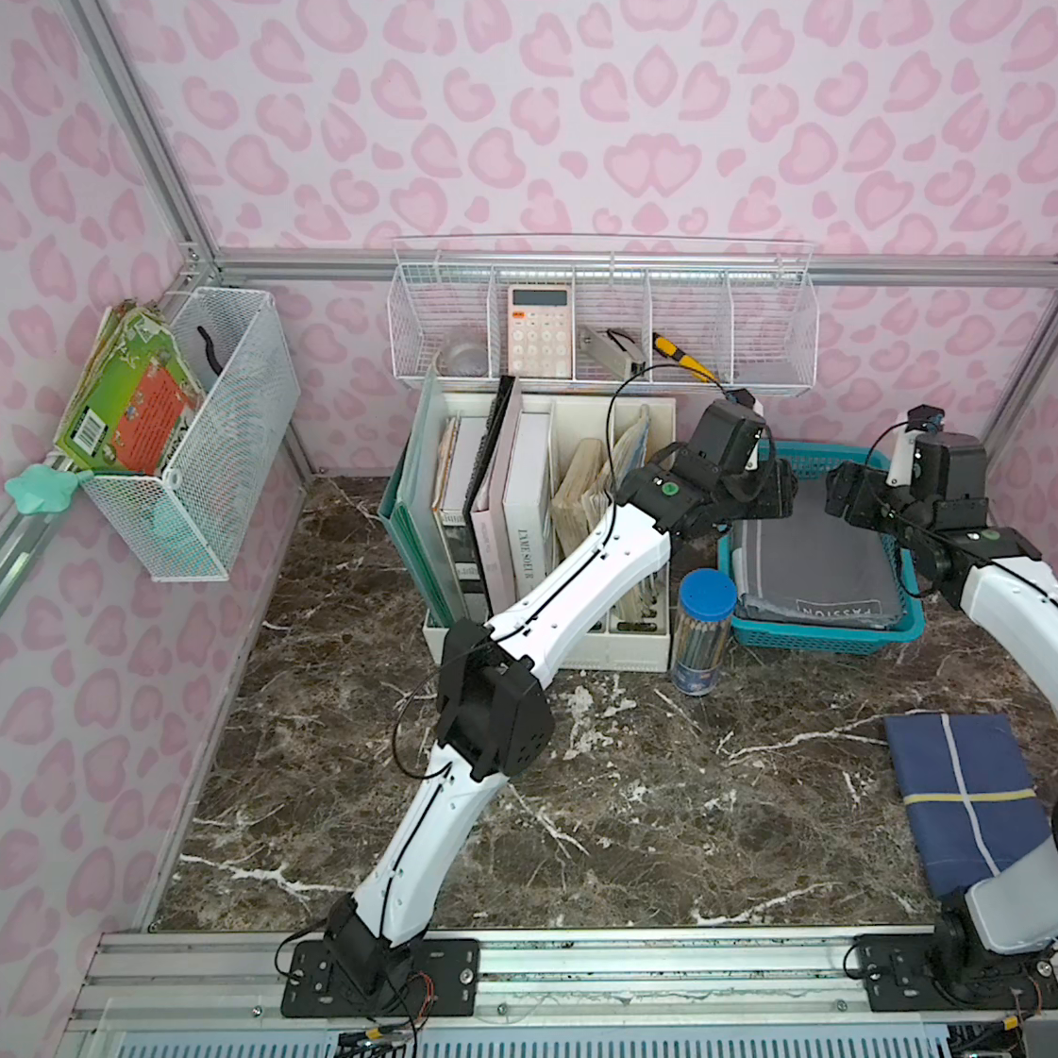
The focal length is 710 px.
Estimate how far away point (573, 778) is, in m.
0.89
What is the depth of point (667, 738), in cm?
92.1
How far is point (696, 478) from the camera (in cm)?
69.5
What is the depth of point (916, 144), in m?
0.87
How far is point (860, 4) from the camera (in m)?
0.77
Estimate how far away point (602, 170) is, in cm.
90.0
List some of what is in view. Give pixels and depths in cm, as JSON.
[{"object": "mint green clip", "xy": [34, 492], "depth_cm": 63.3}, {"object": "grey stapler", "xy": [612, 349], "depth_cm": 100.9}, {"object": "clear dome in shelf", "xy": [469, 360], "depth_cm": 99.9}, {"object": "pink calculator", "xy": [539, 315], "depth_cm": 96.5}, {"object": "green folder", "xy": [416, 512], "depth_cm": 77.6}, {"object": "green red booklet", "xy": [135, 394], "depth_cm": 74.5}]
